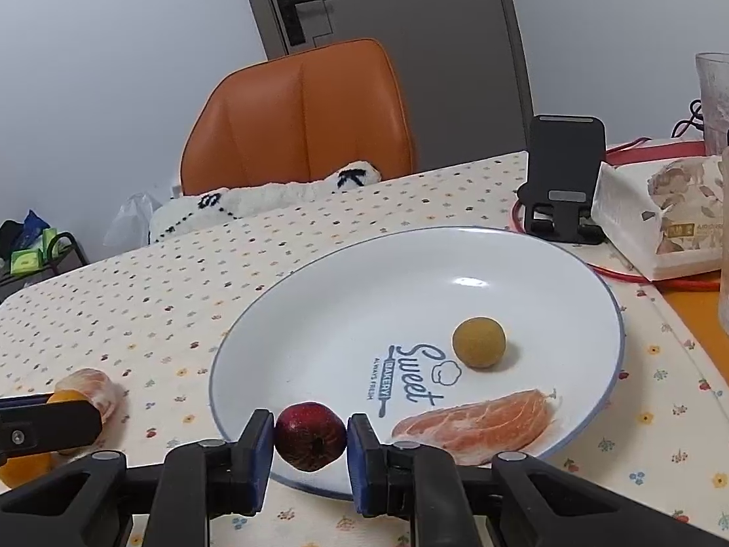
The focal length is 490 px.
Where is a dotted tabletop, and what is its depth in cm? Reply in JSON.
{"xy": [143, 299], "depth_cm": 44.8}
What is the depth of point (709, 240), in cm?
22.4
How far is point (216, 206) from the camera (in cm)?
81.3
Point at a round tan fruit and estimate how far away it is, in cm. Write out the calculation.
Location: (478, 342)
Edge pixels: (474, 318), (484, 369)
Size in the image = √((484 − 474)² + (369 − 318)²) = 52 px
Real size ≈ 2.6 cm
Depth = focal length × real size ÷ size in the image = 490 × 2.6 ÷ 52 = 24.5 cm
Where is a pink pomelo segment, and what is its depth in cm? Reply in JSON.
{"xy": [476, 425], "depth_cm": 18.0}
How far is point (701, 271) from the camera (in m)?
0.236
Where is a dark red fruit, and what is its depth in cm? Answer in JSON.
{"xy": [310, 435], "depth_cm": 12.8}
